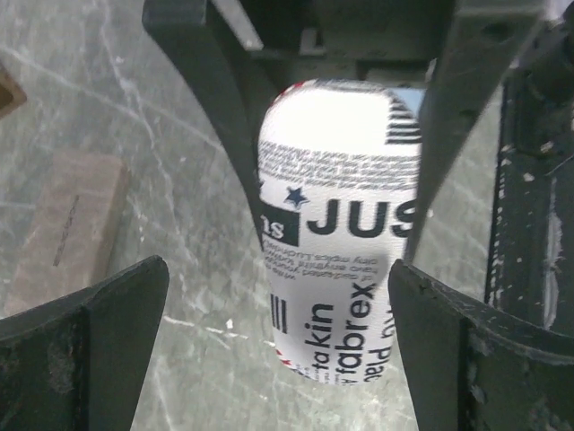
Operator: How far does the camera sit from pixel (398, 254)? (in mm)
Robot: 152 millimetres.
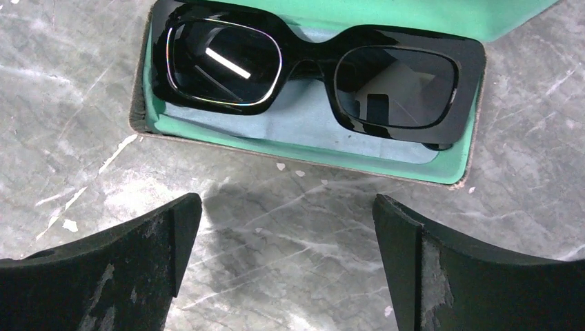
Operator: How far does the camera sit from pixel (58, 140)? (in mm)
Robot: 164 millimetres.
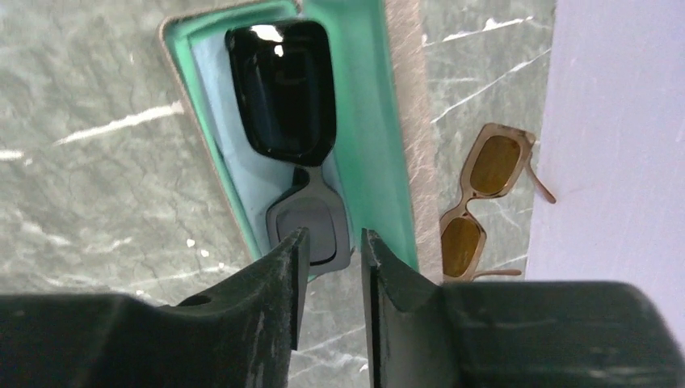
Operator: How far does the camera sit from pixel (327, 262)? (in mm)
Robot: 204 millimetres.
